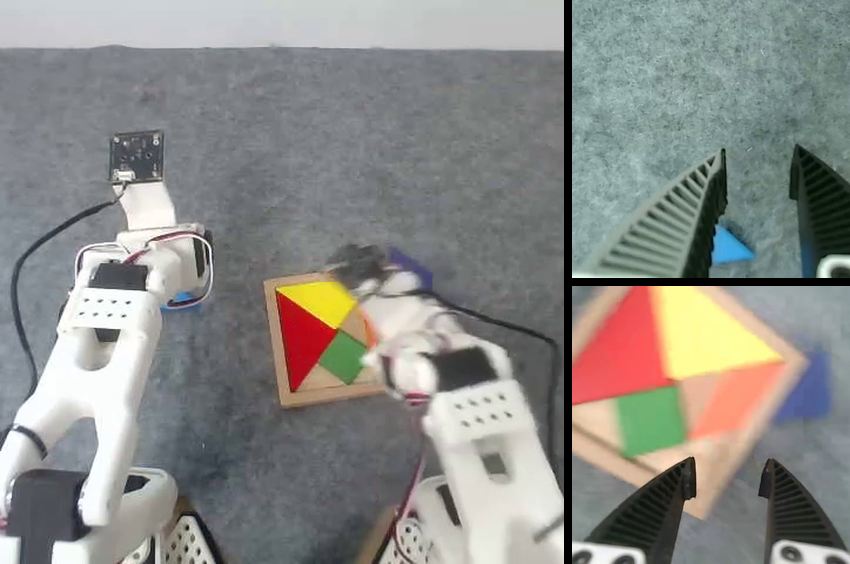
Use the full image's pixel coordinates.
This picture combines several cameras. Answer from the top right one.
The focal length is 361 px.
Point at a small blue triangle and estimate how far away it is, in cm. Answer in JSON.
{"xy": [728, 247], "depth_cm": 16.9}
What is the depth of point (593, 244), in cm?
16.6
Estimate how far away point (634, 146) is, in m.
0.176
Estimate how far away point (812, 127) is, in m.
0.191
